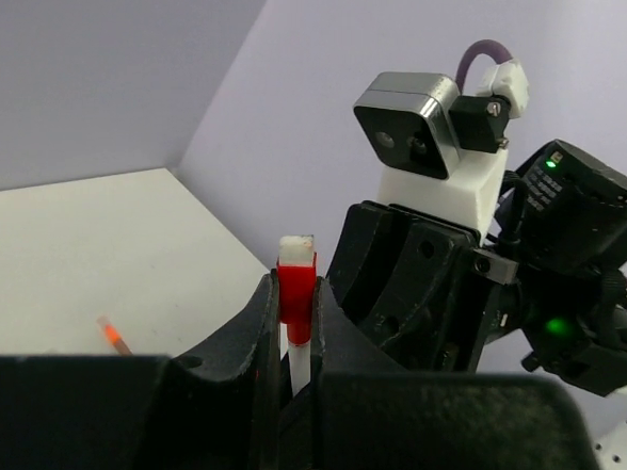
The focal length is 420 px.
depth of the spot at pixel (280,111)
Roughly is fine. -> Close to 78 cm.
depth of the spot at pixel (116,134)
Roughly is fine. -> Close to 69 cm.
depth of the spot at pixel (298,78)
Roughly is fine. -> Close to 75 cm.
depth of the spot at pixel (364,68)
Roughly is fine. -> Close to 70 cm.
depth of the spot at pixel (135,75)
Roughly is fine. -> Close to 63 cm.
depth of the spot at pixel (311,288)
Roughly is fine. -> Close to 14 cm.
